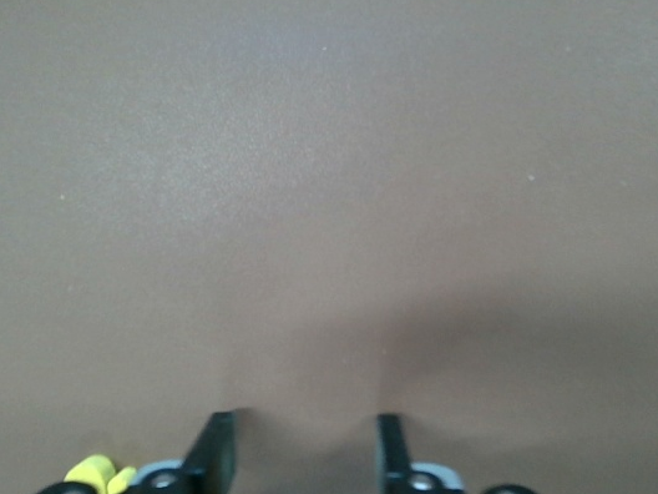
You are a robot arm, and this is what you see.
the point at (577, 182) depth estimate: 14.7 cm.
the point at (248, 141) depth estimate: 16.0 cm.
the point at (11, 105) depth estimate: 17.1 cm.
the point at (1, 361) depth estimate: 17.3 cm.
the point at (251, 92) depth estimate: 16.0 cm.
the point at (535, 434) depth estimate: 14.9 cm.
